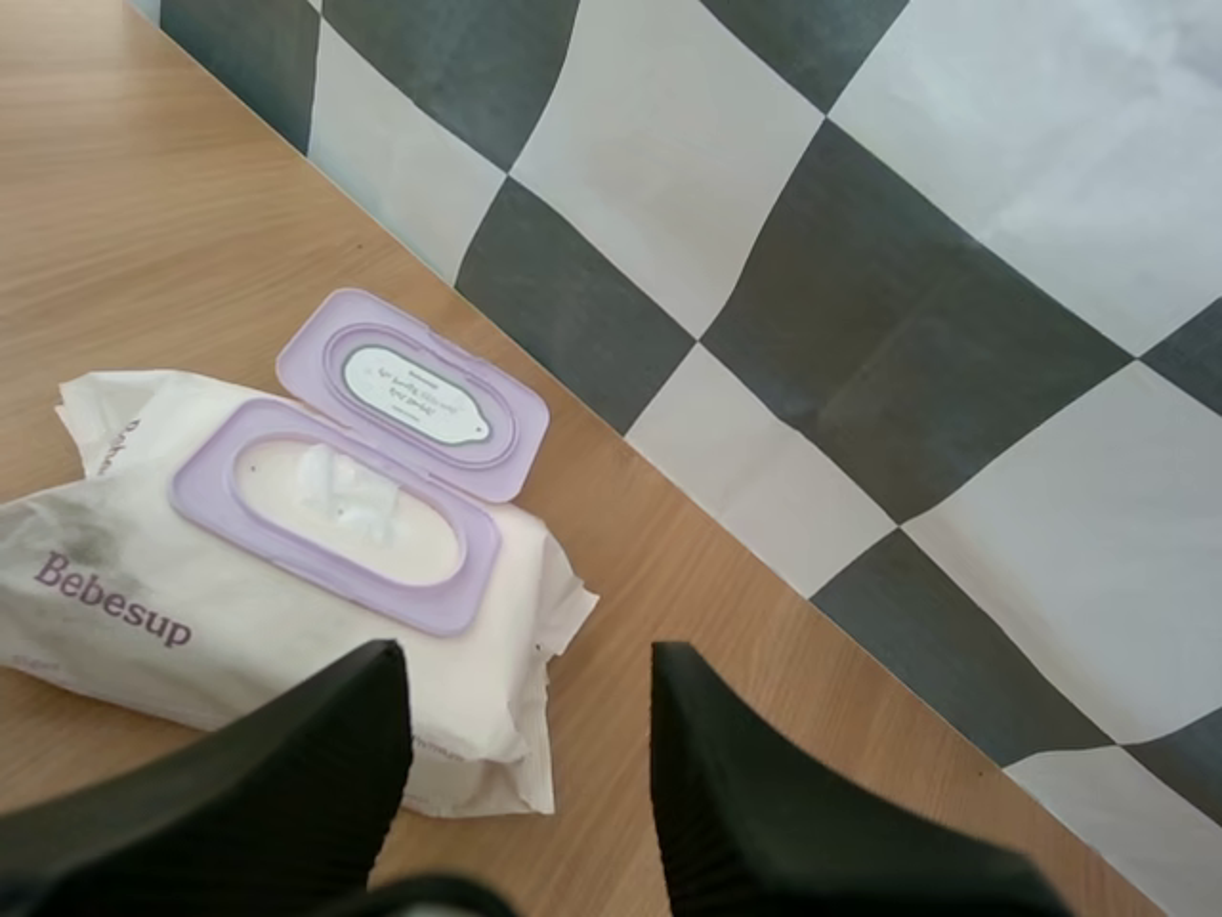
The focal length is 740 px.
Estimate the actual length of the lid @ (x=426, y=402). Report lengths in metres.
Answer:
0.110
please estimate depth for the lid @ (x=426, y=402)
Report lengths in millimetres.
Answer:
322
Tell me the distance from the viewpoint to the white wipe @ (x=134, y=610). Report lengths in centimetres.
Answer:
22.8
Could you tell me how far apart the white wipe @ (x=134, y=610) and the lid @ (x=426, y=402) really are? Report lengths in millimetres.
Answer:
137
